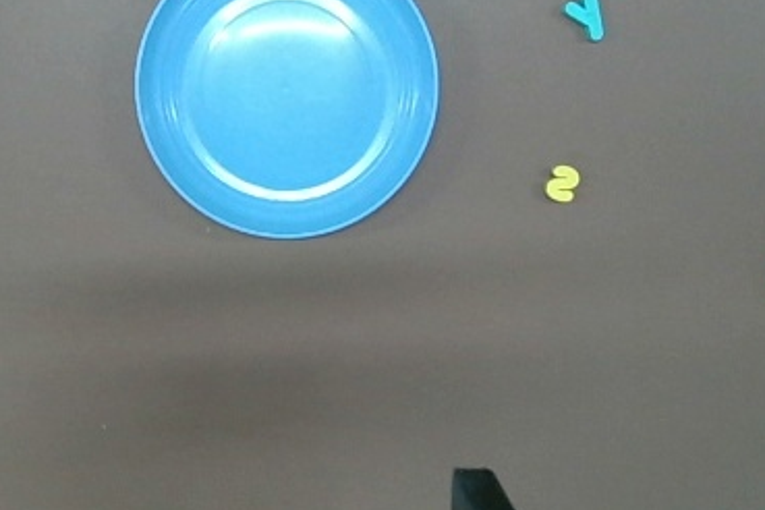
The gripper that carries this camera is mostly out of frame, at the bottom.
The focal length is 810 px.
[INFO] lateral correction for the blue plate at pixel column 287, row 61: right
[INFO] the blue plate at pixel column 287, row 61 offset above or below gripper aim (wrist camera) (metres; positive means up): 0.110
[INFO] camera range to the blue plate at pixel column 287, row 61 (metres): 0.539
